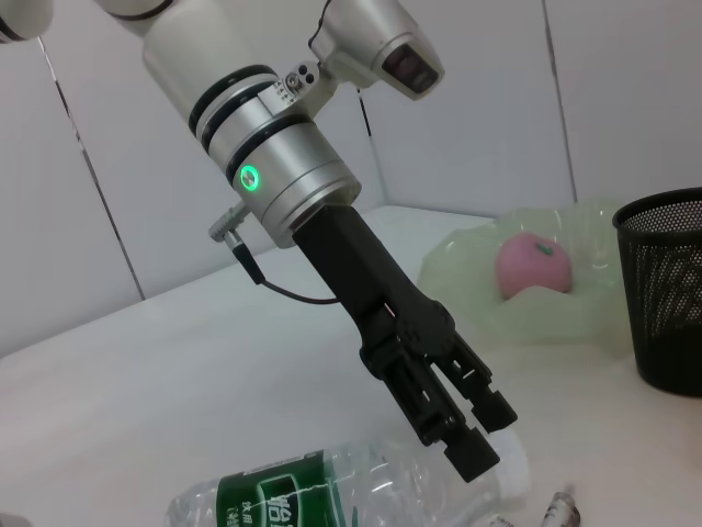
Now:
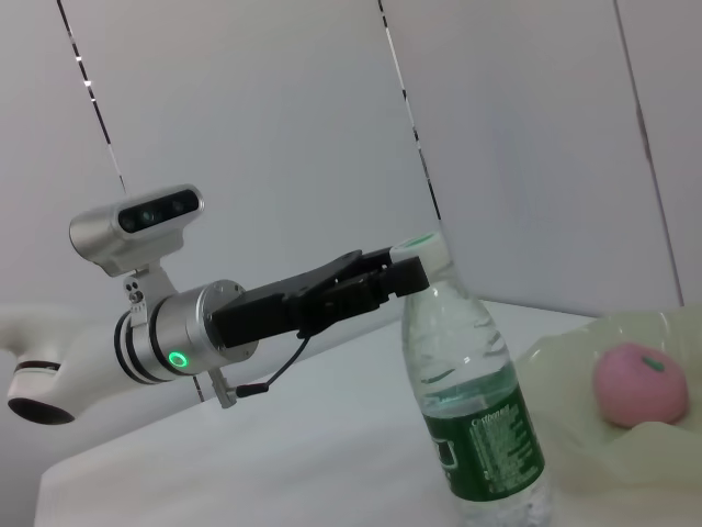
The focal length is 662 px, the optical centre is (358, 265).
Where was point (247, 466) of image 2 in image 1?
[193, 348]
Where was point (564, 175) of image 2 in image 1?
[482, 88]
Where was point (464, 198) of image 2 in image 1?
[392, 109]
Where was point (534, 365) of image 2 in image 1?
[448, 253]
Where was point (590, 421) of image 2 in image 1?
[492, 298]
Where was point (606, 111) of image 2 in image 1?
[519, 29]
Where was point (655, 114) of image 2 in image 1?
[561, 33]
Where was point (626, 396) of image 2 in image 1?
[521, 276]
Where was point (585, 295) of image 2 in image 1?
[496, 200]
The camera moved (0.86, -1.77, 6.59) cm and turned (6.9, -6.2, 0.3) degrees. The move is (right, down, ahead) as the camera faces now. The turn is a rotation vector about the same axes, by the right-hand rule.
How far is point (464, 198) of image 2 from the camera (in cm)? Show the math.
In image 1: (392, 109)
Lens distortion: small
Without the rotation = (392, 109) rotated by (-6.9, 6.2, -0.3) degrees = (463, 190)
Shift in y = 190 − 198 = -8 px, too small to triangulate
Depth by eye ≈ 90.7 cm
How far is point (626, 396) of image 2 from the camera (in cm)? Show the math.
In image 1: (521, 276)
Lens distortion: small
Without the rotation = (521, 276) rotated by (-6.9, 6.2, -0.3) degrees = (602, 357)
Shift in y = 357 − 396 = -39 px
Pixels from centre = 357 − 265 = 92 px
Depth = (focal length × move down − pixels from centre × move ahead) ÷ shift = (662 × (-1.77) − 92 × 6.59) ÷ (-39) = (-1171.74 − 606.28) ÷ (-39) = -1778.02 ÷ (-39) = 45.6 cm
